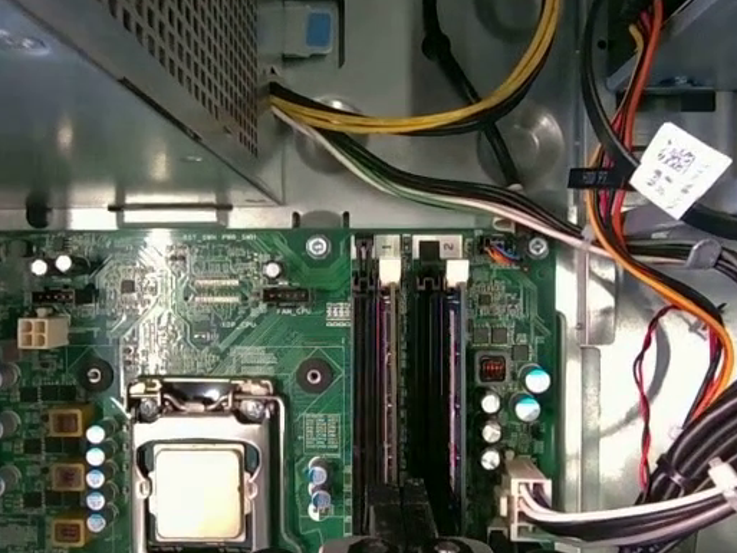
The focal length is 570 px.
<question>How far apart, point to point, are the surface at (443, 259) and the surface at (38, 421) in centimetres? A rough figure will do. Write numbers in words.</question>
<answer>fifteen centimetres</answer>
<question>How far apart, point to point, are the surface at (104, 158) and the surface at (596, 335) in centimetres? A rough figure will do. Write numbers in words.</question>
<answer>sixteen centimetres</answer>
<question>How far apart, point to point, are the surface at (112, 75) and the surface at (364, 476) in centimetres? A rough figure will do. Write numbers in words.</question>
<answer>fourteen centimetres</answer>
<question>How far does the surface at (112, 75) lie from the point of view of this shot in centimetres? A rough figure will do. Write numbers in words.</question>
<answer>seven centimetres</answer>
